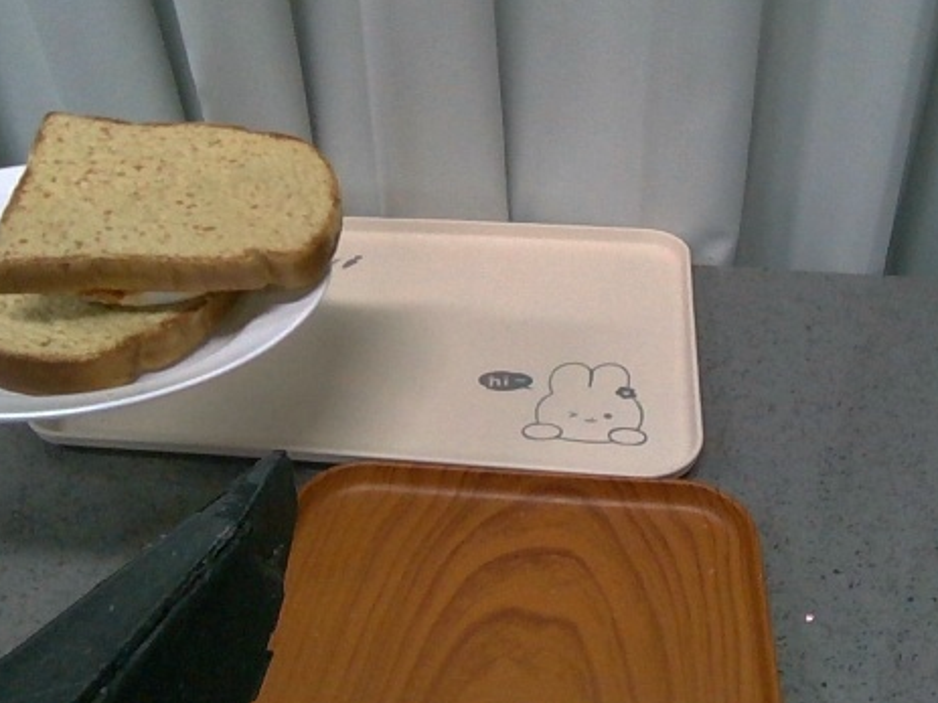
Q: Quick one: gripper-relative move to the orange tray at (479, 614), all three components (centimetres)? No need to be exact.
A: left: 4, down: 23 and forward: 16
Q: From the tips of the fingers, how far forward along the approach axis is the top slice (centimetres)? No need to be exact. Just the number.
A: 24
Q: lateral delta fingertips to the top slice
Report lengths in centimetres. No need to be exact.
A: left: 19
